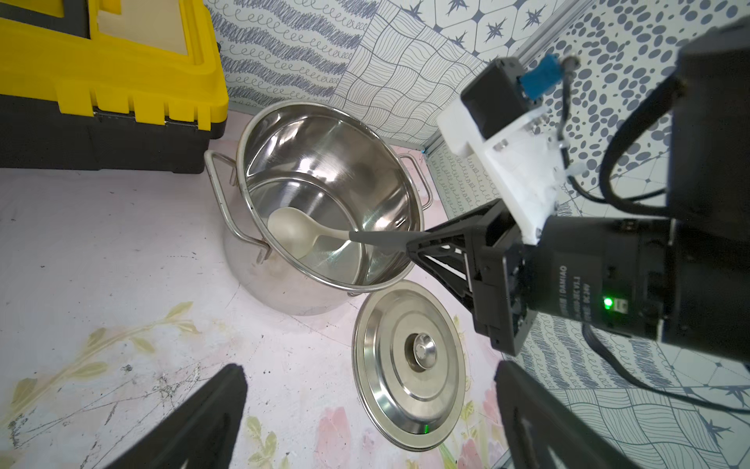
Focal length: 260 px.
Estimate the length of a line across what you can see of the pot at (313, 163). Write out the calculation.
Actual size ≈ 24.6 cm
Opposite edges: (281, 102), (355, 294)
Size in the image = √((355 - 281)² + (294 - 102)²) = 206 px
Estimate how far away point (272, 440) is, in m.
0.328
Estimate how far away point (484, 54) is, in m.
0.620
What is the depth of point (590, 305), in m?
0.132
